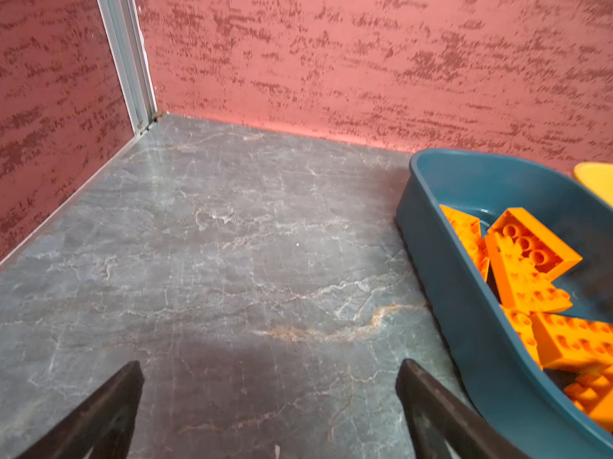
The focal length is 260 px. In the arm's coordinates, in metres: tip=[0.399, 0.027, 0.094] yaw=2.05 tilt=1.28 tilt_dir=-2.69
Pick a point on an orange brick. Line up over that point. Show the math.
Orange brick: pixel (554, 257)
Going straight down, the gripper lands at: (256, 431)
Gap right in the image ~ 0.258 m
Gap up in the image ~ 0.112 m
Image right, in the arm's axes = (cos(yaw), sin(yaw)) = (cos(2.05), sin(2.05)) = (-0.461, 0.887)
Image up, in the arm's axes = (-sin(yaw), cos(yaw)) = (-0.887, -0.461)
Move = gap right * image right + gap up * image up = 0.258 * (-0.461, 0.887) + 0.112 * (-0.887, -0.461) = (-0.218, 0.177) m
Goal = tip + move = (0.399, 0.027) + (-0.218, 0.177) = (0.181, 0.204) m
Distance to move = sqrt((-0.218)**2 + 0.177**2) = 0.281 m
Lined up before the move (within 0.02 m)? 0.281 >= 0.02, so no
